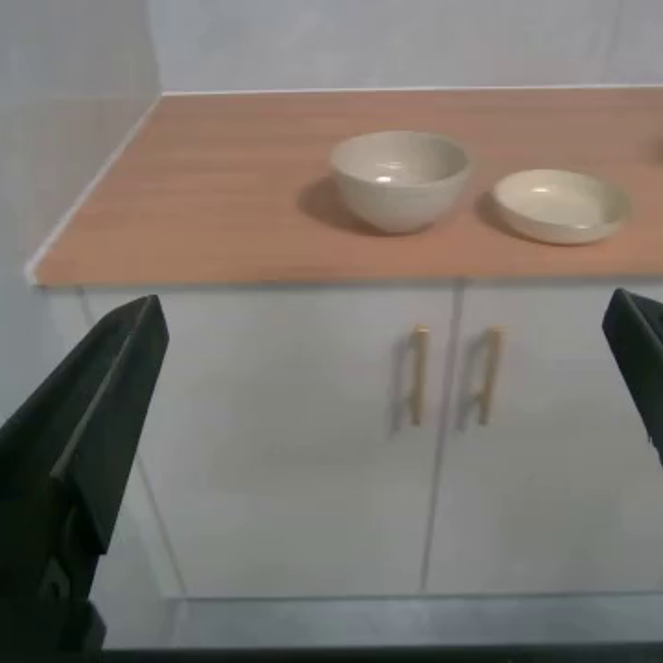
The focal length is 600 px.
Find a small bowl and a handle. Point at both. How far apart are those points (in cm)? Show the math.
Small bowl: pixel (402, 168), depth ≈ 65.0 cm
Handle: pixel (496, 332), depth ≈ 62.5 cm
Difference in the image plane ≈ 20.1 cm
Depth difference = 65.0 − 62.5 = 2.5 cm
Straight-line distance = √(difference in the image plane² + depth difference²) = √(20.1² + 2.5²) = 20.3 cm
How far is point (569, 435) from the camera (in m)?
0.73
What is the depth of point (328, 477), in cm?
77.8
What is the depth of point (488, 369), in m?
0.66
